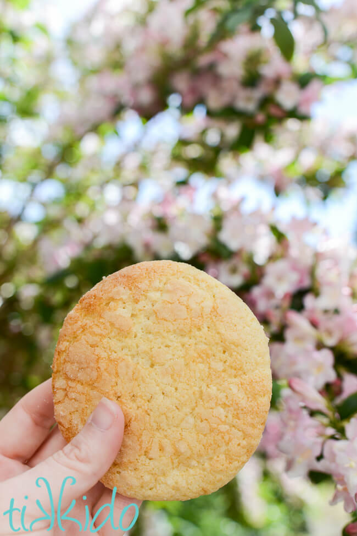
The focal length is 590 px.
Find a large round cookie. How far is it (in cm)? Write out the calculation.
Location: (166, 377)
Endpoints: (120, 270), (214, 490)
Span in pixels = √((214 − 120)² + (490 − 270)²) = 239 px
Physical span ≈ 10.8 cm
Depth = focal length × physical span ÷ span in pixels = 590 × 10.8 ÷ 239 = 26.7 cm
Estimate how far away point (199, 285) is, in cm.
27.6
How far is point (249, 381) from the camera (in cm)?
26.6
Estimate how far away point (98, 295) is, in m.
0.277
